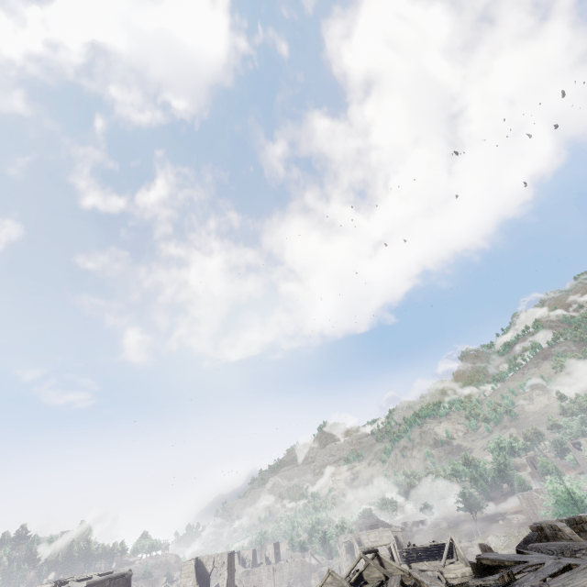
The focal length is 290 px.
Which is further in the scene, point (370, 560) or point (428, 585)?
point (370, 560)

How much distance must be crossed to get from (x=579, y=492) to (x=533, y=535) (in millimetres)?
40019

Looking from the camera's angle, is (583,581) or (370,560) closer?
(583,581)

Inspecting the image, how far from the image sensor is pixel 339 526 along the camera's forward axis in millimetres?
78875

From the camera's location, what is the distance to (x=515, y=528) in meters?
72.8

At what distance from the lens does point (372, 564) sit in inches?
1320

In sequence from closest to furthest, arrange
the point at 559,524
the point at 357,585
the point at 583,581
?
the point at 583,581 < the point at 559,524 < the point at 357,585

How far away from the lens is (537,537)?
77.6 feet

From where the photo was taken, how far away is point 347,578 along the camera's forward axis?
35.0 m

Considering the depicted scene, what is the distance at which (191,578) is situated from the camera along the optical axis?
39438mm

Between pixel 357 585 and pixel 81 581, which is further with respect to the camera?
pixel 357 585

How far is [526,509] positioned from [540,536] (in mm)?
64313

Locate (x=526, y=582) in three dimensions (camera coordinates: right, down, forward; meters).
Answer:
(3.92, 4.86, 4.93)

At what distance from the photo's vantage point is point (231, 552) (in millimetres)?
43844

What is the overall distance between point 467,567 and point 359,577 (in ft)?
50.6

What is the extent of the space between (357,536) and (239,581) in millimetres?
26955

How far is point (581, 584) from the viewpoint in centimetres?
440

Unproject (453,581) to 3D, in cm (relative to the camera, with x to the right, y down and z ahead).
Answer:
(2130, 3839, 3906)

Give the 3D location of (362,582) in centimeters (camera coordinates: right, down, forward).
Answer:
(838, 3503, 3553)

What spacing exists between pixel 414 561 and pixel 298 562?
35478mm

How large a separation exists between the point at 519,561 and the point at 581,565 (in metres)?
1.67

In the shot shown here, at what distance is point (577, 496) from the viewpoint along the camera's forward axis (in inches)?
1934

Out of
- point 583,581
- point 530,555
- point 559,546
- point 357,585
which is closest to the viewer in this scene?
point 583,581
